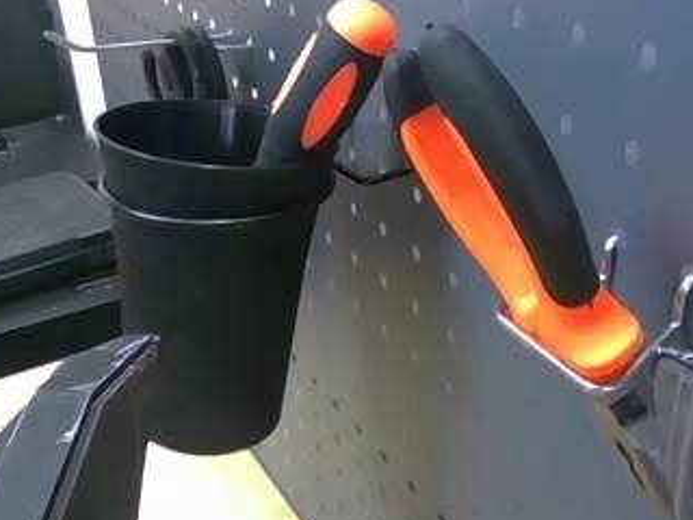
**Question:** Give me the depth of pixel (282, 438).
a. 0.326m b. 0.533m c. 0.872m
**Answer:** b

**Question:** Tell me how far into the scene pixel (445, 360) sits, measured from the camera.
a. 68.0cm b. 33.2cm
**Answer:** b

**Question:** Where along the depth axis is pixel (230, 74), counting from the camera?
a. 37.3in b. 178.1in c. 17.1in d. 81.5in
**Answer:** c

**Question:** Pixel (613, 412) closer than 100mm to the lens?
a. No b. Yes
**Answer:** a

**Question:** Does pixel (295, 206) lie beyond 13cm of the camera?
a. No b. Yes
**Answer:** b

